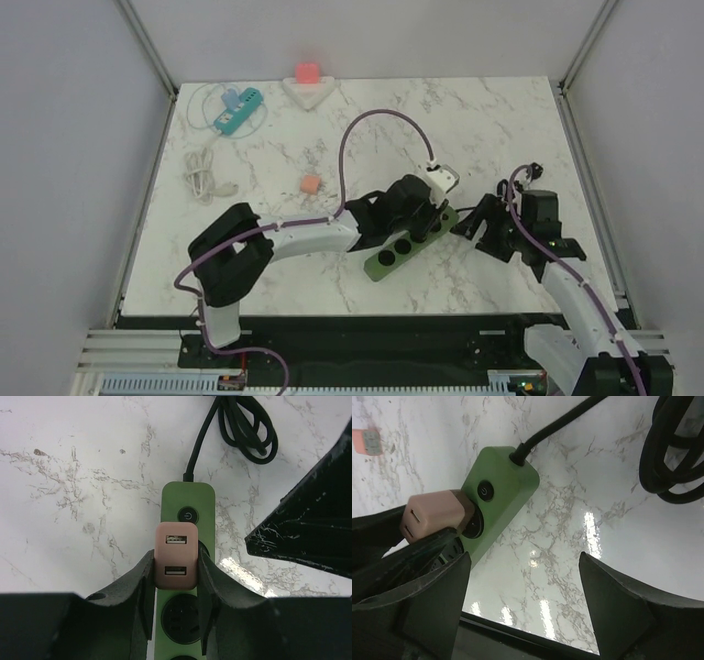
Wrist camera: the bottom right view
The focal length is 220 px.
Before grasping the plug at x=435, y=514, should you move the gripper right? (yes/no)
no
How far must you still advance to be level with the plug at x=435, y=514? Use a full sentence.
The gripper's remaining advance to be level with the plug at x=435, y=514 is 23 mm.
